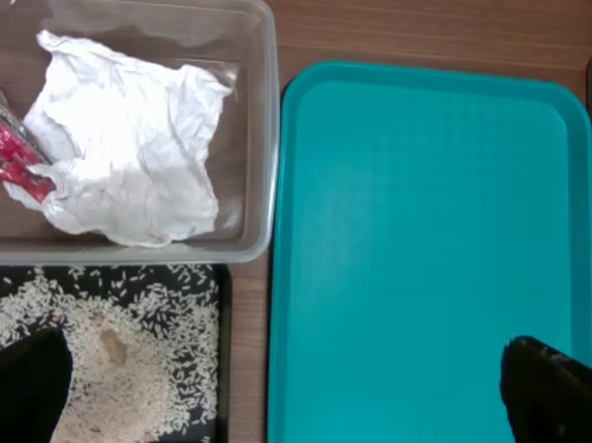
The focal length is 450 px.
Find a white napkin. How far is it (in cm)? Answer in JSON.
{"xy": [121, 120], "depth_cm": 37.1}
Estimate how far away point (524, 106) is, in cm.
44.8
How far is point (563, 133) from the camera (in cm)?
45.2
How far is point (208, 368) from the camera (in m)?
0.378
